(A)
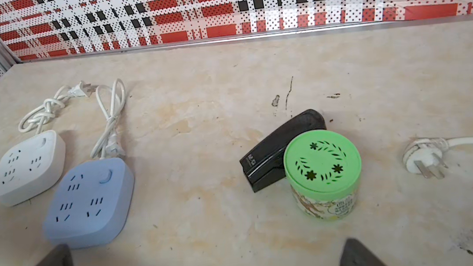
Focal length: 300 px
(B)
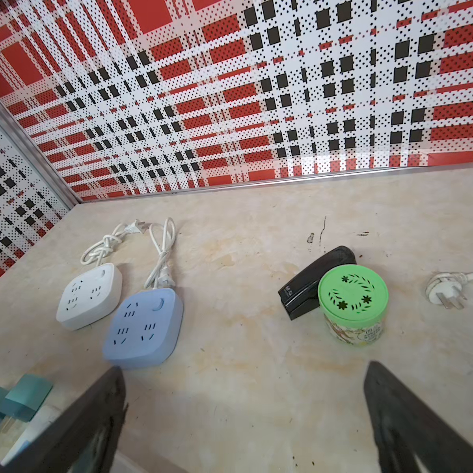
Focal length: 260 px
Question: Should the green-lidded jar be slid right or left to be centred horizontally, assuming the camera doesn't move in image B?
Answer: left

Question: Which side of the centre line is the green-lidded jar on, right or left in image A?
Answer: right

